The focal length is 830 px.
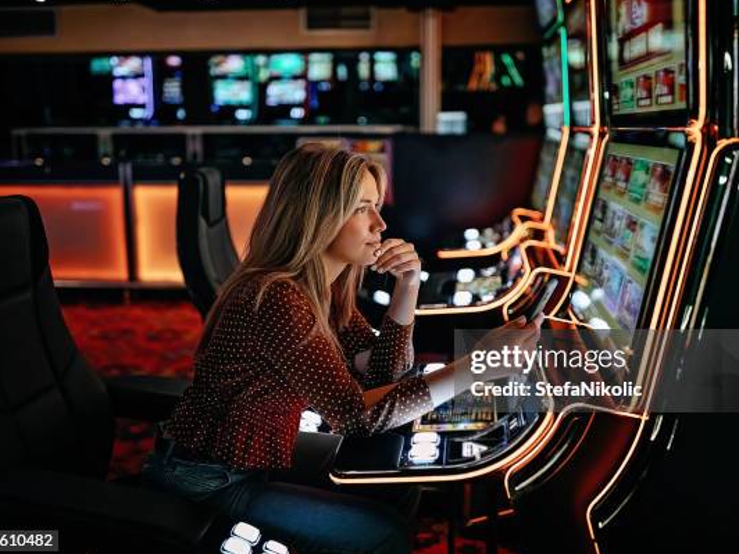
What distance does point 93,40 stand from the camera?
25.2ft

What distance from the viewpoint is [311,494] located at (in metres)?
1.43

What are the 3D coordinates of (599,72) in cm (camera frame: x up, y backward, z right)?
(50, -203, 57)

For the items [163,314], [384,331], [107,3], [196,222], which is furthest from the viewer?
[107,3]

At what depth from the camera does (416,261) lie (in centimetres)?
158

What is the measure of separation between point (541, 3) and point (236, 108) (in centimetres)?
439

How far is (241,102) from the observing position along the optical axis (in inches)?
304

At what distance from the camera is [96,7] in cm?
757

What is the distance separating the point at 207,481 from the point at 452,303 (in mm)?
1200

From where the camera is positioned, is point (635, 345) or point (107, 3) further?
point (107, 3)

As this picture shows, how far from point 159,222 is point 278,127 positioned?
8.91 ft

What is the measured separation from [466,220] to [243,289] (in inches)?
106

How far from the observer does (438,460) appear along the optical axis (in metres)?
1.33

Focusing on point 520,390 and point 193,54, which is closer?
point 520,390

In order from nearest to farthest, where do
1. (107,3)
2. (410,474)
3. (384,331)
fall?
(410,474)
(384,331)
(107,3)

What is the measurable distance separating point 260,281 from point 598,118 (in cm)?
111

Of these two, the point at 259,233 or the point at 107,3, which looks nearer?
the point at 259,233

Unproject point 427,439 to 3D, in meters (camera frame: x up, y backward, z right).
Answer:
(-0.27, -1.40, 0.10)

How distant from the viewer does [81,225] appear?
517cm

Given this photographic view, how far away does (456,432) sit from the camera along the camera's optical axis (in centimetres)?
144

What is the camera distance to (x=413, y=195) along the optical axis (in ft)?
13.2

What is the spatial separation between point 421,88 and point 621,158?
5.53 m

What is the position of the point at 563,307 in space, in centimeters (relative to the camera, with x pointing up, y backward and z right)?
(-7, -191, 45)
